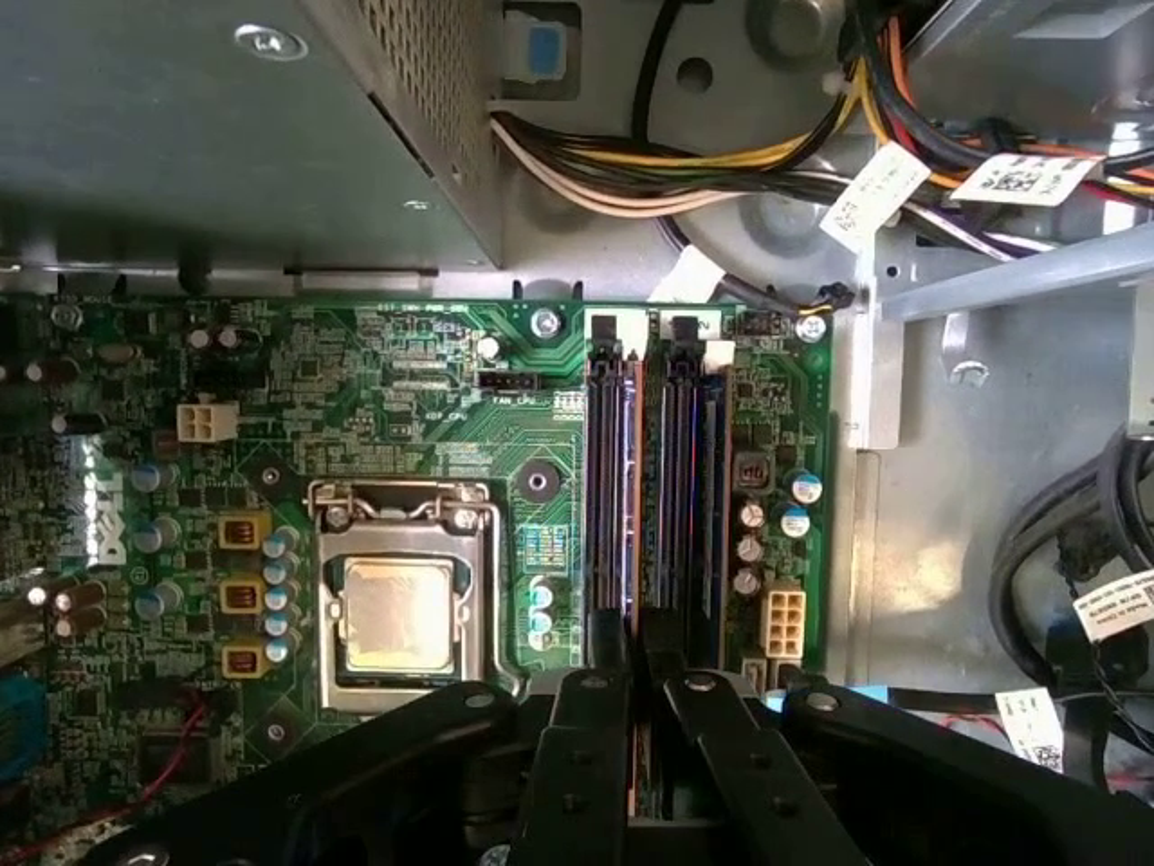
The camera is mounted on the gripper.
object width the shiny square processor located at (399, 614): 3.1 cm
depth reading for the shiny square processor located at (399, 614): 19.8 cm
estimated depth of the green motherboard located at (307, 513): 19.9 cm
